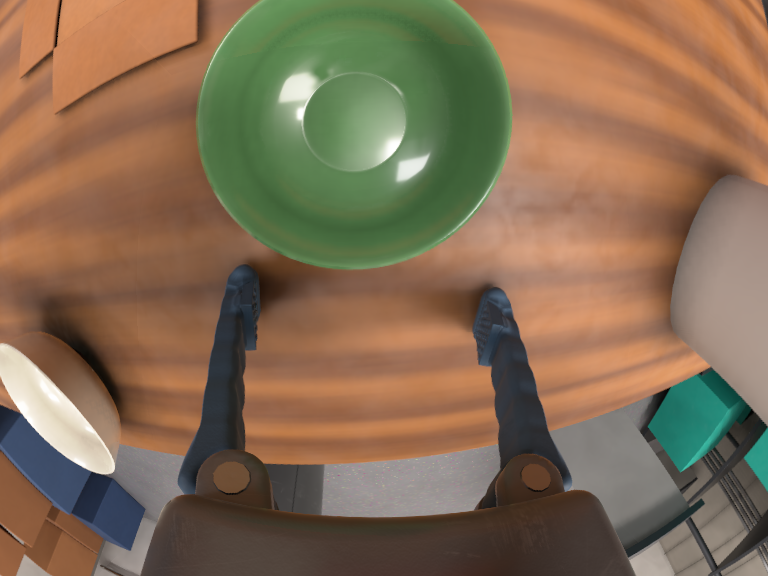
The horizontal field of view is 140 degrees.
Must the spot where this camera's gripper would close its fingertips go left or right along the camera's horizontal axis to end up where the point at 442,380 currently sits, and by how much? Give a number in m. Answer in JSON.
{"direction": "right", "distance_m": 0.048}

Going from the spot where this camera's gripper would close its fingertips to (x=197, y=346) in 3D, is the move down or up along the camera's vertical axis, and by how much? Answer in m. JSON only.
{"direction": "down", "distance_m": 0.032}

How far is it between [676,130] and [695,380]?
215.0cm

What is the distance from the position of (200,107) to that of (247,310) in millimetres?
86

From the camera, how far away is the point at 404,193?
136 millimetres

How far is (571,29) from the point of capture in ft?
0.364

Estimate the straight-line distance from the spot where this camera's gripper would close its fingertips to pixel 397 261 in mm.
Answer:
67

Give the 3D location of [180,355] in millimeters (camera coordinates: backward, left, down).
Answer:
(-186, 143, 47)

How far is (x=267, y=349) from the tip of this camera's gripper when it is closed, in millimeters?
74

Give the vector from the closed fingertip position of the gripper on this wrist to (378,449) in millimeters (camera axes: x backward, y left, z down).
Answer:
(-62, -3, 128)

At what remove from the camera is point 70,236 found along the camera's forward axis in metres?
0.140

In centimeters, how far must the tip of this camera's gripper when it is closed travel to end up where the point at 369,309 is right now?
0.6

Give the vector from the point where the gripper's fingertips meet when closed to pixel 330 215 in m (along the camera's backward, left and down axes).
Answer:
(0.042, 0.016, -0.039)

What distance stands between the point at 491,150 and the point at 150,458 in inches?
100.05

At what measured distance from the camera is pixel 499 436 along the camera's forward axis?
0.104 meters

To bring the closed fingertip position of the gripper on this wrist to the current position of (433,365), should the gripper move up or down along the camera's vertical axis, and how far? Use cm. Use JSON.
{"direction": "down", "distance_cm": 4.4}

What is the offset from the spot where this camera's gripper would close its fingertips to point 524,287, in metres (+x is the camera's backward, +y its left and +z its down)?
(-0.003, -0.093, -0.007)

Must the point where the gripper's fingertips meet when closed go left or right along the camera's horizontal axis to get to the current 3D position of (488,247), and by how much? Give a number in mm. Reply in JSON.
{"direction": "right", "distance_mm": 65}

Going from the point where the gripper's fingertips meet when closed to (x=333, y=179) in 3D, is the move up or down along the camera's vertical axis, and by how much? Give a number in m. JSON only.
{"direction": "up", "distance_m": 0.057}

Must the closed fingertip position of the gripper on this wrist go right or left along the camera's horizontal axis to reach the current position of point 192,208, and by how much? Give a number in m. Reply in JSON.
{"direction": "left", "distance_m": 0.096}
